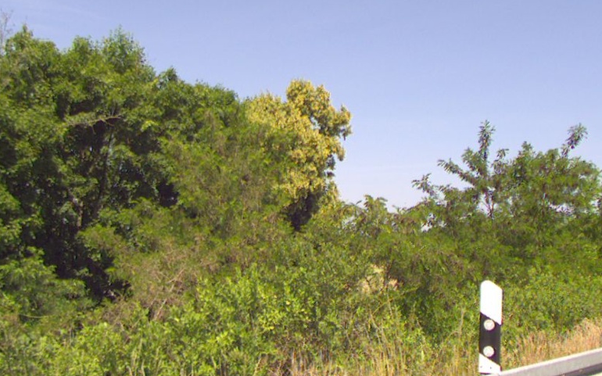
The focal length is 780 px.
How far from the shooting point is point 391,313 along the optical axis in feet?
33.2

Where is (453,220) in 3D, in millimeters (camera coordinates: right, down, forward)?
(4303, 900, 22481)

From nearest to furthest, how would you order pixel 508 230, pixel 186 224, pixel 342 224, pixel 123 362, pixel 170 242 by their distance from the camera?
pixel 123 362
pixel 170 242
pixel 342 224
pixel 186 224
pixel 508 230

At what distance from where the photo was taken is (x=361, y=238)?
10751 millimetres

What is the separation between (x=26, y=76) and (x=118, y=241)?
15.9 meters

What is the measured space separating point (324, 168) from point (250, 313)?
26.0 m

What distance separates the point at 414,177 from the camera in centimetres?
2261

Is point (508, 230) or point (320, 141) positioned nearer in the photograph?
point (508, 230)

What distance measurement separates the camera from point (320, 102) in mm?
34165

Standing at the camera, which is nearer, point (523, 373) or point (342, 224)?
point (523, 373)

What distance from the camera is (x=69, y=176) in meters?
26.4

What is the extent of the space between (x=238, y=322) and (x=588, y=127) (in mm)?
18277

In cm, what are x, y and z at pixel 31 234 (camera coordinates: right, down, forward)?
(-994, 161, 2790)

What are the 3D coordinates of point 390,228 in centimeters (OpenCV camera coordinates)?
(127, 57, 1124)

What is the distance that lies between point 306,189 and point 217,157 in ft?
62.8

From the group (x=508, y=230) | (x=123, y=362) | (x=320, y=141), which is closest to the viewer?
(x=123, y=362)

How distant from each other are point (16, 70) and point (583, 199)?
59.5 feet

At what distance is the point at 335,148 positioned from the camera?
33932 millimetres

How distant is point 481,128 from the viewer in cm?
2532

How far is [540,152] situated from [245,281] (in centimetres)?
2023

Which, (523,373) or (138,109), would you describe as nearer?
(523,373)

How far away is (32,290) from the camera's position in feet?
76.4

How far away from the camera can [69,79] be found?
27.8 m
